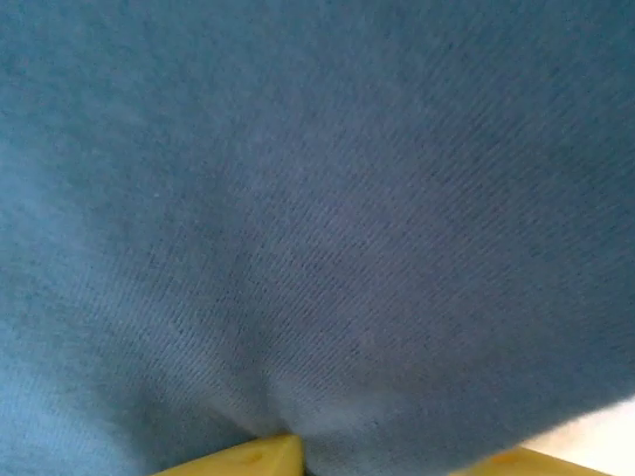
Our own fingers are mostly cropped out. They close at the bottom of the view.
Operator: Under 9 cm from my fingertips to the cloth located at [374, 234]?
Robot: yes
